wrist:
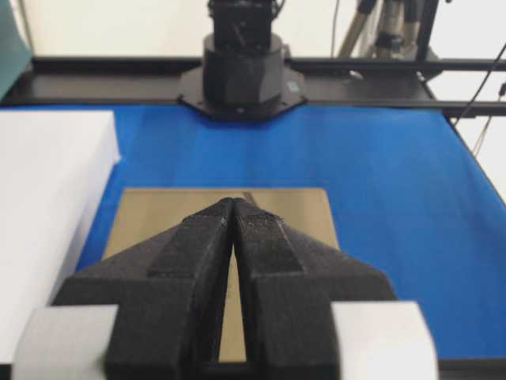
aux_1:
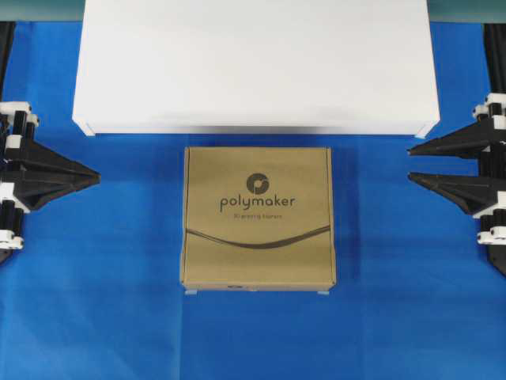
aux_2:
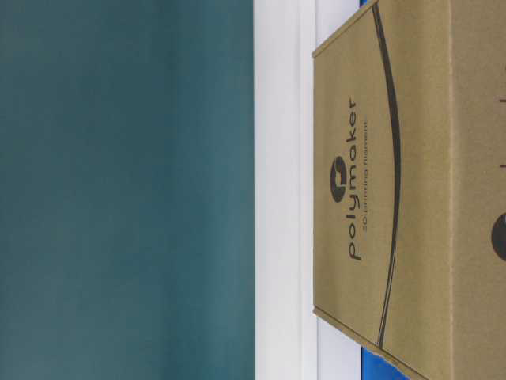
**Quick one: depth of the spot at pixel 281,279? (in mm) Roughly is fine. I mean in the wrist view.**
roughly 92 millimeters

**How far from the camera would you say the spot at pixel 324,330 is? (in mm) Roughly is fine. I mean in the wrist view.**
roughly 82 millimeters

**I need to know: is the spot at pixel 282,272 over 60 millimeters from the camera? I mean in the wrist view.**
yes

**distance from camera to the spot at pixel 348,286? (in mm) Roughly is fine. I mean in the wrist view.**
roughly 90 millimeters

